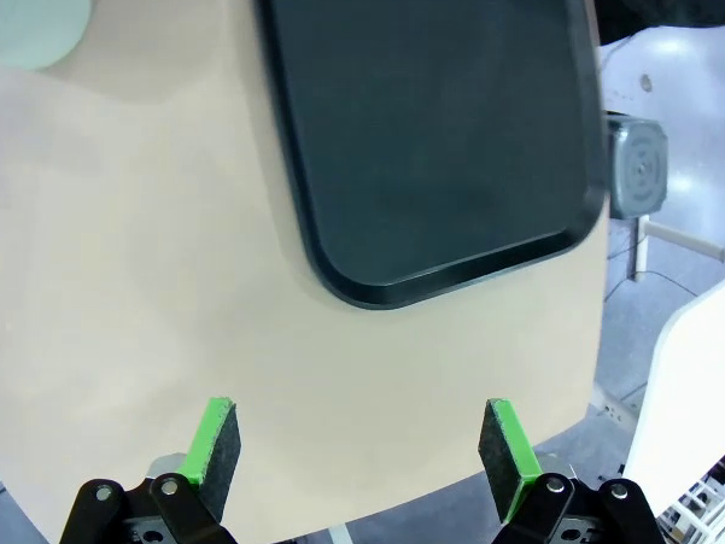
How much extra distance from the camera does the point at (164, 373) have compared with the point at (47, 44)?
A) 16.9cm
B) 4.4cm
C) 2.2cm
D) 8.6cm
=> D)
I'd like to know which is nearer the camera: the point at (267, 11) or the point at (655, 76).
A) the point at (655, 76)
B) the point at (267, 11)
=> B)
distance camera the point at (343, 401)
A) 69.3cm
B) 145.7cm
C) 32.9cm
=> C)
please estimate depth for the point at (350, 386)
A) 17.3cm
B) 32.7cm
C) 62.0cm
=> B)
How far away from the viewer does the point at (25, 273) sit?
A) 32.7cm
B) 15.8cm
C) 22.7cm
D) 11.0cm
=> C)
